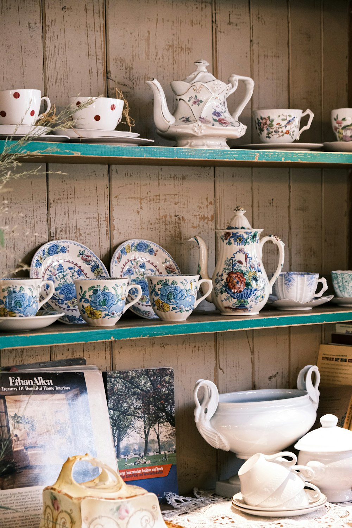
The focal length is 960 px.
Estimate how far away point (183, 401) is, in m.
1.796
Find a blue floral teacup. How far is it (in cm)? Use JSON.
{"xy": [104, 299], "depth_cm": 156.2}
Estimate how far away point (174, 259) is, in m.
1.783
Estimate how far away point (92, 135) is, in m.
1.572
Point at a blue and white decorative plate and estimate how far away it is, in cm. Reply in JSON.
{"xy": [65, 274], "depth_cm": 166.7}
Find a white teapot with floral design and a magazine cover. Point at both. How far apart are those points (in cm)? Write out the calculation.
White teapot with floral design: pixel (200, 110), depth ≈ 166.8 cm
Magazine cover: pixel (144, 427), depth ≈ 172.9 cm
Difference in the image plane ≈ 56.8 cm
Depth difference = 172.9 - 166.8 = 6.1 cm
Distance = √(difference in the image plane² + depth difference²) = √(56.8² + 6.1²) = 57.1 cm
